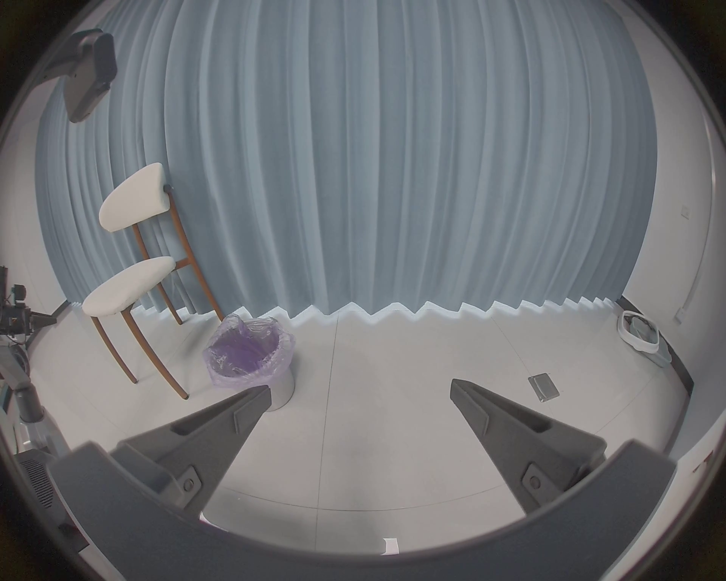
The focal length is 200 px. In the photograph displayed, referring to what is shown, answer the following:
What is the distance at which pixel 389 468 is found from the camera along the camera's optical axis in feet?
1.344

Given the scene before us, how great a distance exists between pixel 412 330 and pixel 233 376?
701mm

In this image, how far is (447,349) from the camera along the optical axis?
749 mm

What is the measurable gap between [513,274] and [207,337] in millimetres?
1524

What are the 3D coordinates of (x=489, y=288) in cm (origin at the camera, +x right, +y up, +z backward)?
(61.6, 1.9, -83.3)

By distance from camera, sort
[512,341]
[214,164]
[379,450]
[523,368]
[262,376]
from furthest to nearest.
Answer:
[512,341], [523,368], [214,164], [379,450], [262,376]

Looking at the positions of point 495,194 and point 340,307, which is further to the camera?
point 340,307

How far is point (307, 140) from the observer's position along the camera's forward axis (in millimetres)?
513

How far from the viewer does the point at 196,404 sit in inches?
20.61

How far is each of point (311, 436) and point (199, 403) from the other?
452 mm

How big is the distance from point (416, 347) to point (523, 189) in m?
0.776

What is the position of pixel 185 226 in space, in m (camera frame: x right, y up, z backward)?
(-0.733, 0.275, -0.621)

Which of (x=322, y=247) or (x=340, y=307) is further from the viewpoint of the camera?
(x=340, y=307)

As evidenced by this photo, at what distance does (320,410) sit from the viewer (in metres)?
0.562

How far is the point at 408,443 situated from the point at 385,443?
0.211 ft

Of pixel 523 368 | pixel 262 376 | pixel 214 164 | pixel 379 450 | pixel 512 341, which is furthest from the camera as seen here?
pixel 512 341

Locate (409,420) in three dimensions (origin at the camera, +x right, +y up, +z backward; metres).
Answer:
(0.148, -0.393, -0.526)

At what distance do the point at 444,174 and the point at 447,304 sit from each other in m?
0.585

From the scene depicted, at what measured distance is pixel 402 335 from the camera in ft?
2.714

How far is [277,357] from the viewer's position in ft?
1.468

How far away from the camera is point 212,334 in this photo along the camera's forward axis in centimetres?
83.0

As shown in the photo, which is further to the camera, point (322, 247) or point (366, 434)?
point (322, 247)

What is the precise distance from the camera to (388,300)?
0.943 meters
